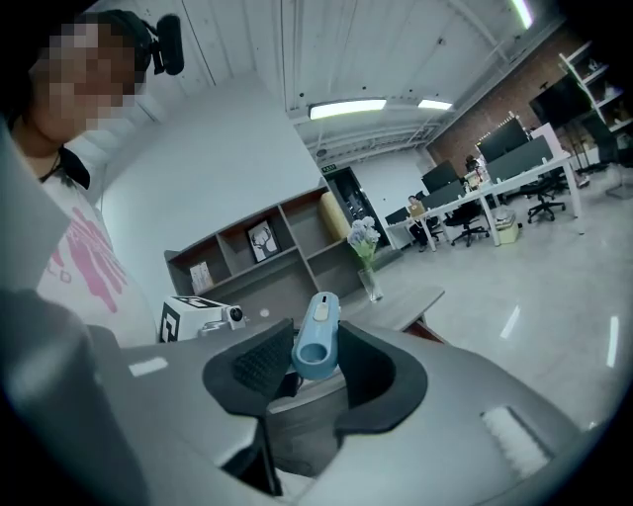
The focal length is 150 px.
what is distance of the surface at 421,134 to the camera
320 centimetres.
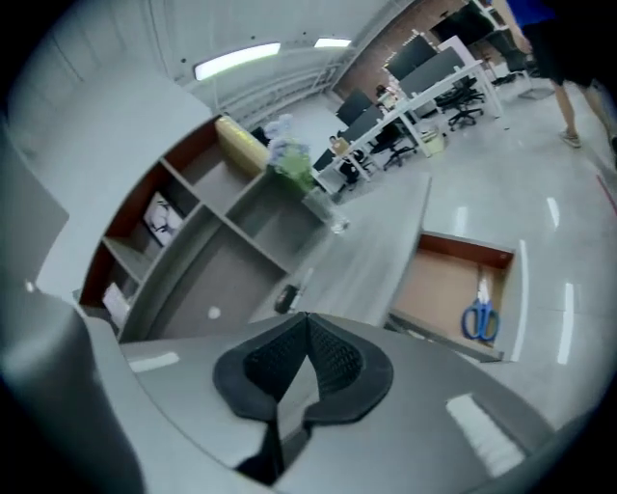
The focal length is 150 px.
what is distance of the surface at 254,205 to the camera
53 centimetres.
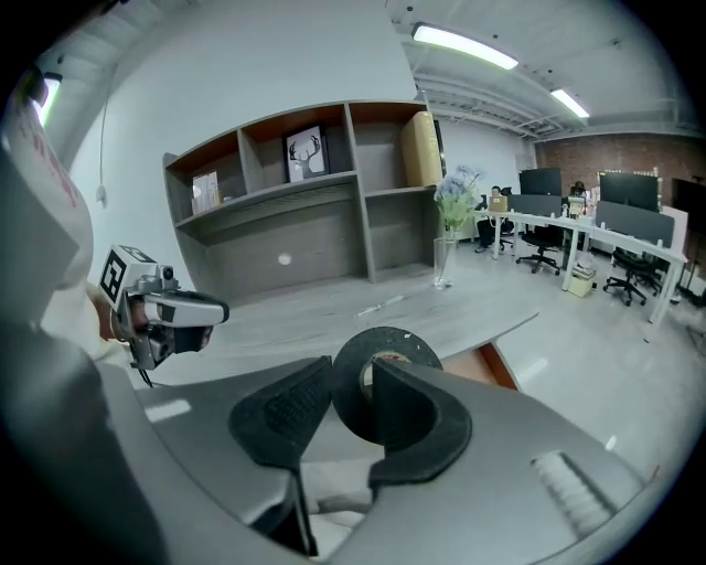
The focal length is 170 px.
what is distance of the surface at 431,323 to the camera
31 centimetres.
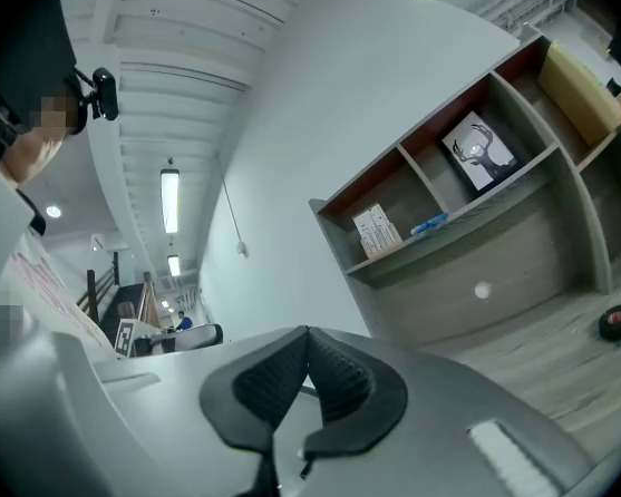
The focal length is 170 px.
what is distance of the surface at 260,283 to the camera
129 centimetres.
